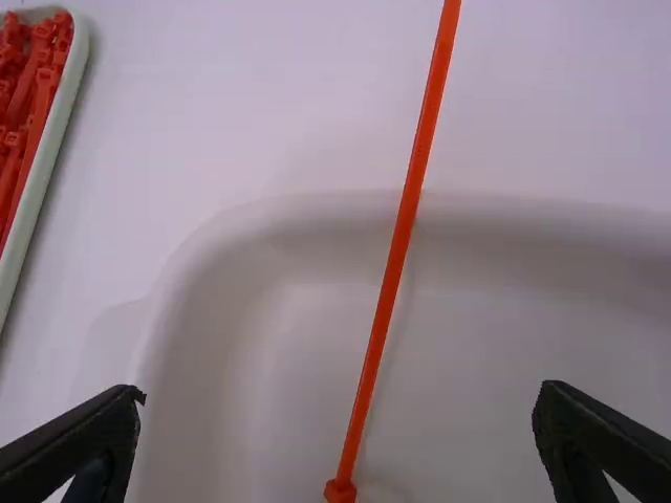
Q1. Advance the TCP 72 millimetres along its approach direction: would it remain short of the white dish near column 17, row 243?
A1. yes

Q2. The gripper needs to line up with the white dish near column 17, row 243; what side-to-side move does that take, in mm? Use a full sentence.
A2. Laterally, the white dish near column 17, row 243 lies away from the gripper tips by 168 millimetres to the left.

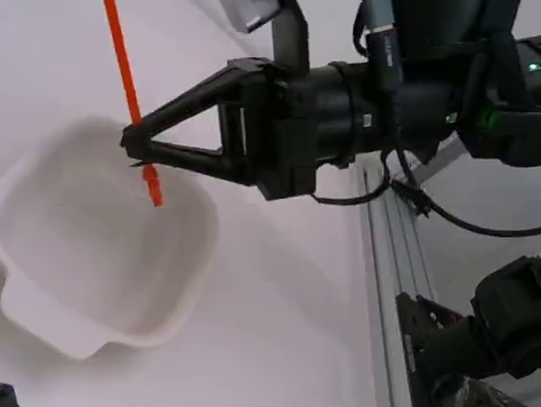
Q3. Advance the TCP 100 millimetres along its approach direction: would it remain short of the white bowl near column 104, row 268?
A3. yes

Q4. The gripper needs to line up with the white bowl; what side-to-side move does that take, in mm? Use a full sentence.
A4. Laterally, the white bowl lies away from the gripper tips by 98 millimetres to the left.

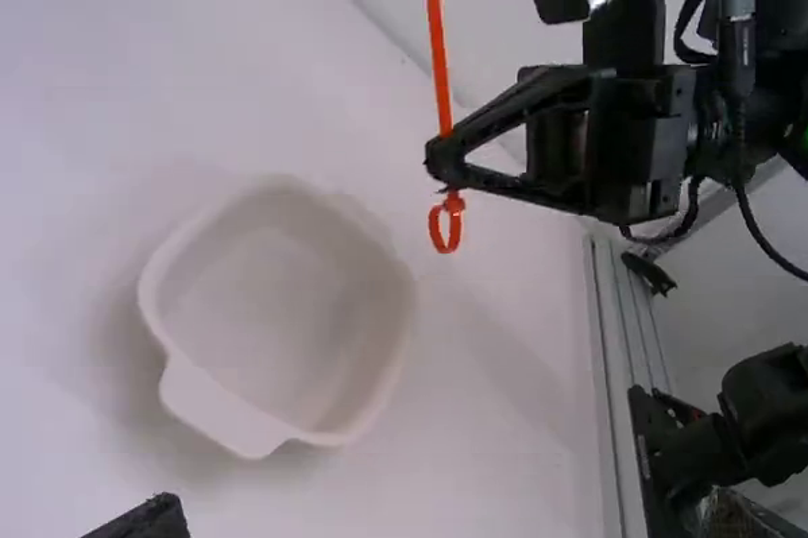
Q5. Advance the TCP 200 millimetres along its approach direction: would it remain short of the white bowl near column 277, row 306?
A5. yes

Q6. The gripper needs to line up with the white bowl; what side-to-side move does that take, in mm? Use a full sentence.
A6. Laterally, the white bowl lies away from the gripper tips by 109 millimetres to the left.

